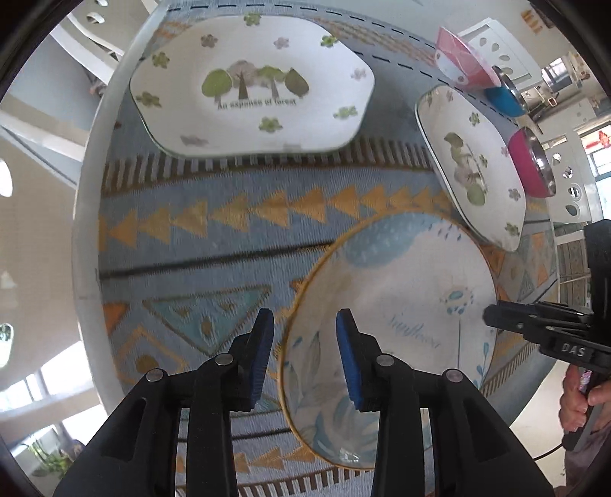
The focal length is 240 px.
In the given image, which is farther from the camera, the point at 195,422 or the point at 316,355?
the point at 316,355

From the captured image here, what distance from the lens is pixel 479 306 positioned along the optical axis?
150 mm

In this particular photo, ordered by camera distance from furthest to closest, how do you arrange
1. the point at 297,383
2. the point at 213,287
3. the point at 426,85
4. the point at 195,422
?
the point at 426,85, the point at 213,287, the point at 297,383, the point at 195,422

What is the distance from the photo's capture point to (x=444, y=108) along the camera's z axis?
0.625 feet

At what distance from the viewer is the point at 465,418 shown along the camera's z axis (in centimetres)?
4.4

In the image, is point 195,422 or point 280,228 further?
point 280,228

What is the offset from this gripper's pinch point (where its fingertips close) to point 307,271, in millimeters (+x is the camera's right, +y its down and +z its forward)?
(4, -24, 20)

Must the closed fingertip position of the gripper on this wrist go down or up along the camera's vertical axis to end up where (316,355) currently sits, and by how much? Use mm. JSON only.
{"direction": "down", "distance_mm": 20}

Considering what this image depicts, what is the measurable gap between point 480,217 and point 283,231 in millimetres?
208

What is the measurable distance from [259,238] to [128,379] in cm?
13.8

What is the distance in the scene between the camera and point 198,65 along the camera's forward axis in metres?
0.139

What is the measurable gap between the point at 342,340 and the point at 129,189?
164 mm

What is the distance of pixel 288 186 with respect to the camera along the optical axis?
154mm

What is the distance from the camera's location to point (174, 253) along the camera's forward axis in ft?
0.434

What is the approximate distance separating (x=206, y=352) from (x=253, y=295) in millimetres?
48

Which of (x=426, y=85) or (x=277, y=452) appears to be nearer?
(x=277, y=452)

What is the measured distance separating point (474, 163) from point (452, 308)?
184 mm

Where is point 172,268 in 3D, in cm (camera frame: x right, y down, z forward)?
(-8.1, 0.9, 13.1)

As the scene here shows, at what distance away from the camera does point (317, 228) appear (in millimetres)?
156

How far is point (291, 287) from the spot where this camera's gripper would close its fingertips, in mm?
23

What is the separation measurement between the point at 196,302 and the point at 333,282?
0.274 ft

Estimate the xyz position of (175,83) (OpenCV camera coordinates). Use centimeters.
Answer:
(-10.1, -13.6, 13.0)

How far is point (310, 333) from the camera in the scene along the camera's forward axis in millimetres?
120

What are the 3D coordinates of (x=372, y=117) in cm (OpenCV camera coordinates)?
(6.4, -12.5, 18.1)

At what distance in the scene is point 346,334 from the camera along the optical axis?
0.308ft

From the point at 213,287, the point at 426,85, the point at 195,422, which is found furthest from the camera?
the point at 426,85

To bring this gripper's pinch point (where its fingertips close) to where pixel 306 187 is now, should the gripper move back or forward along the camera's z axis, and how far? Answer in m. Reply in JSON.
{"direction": "forward", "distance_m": 0.027}
